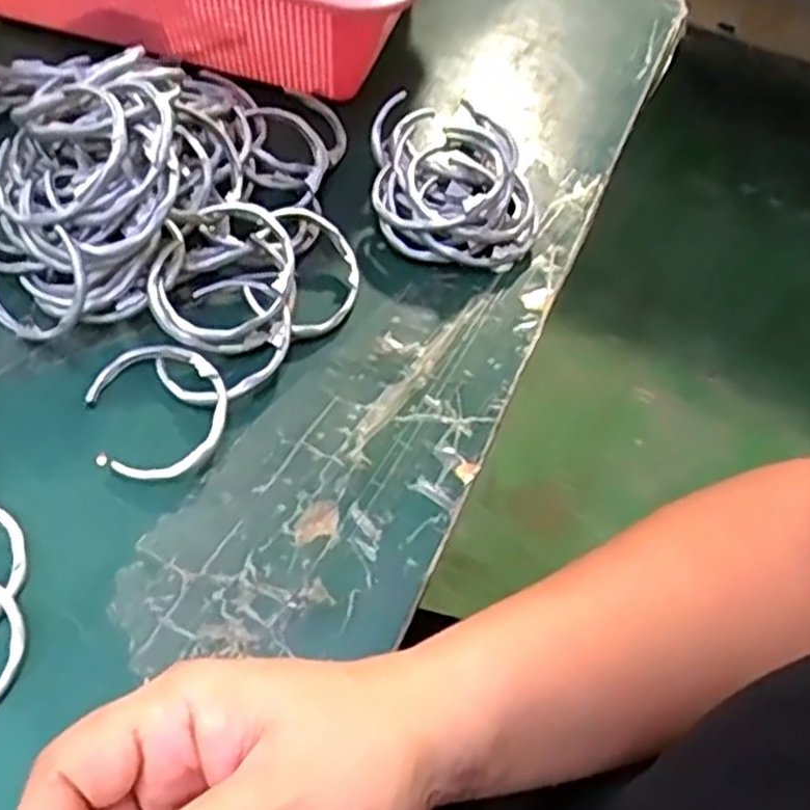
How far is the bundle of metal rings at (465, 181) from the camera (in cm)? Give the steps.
Edges: (465, 100), (465, 266)
Actual span: about 8.7 cm
Span in the image = 266 - 100 = 166 px
Focal length: about 820 px
Depth = focal length * actual span / span in the image = 820 * 8.7 / 166 = 43.0 cm
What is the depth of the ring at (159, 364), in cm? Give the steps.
Edges: (85, 403), (228, 403)
Actual span: about 6.0 cm
Span in the image = 228 - 85 = 143 px
Depth = focal length * actual span / span in the image = 820 * 6.0 / 143 = 34.4 cm
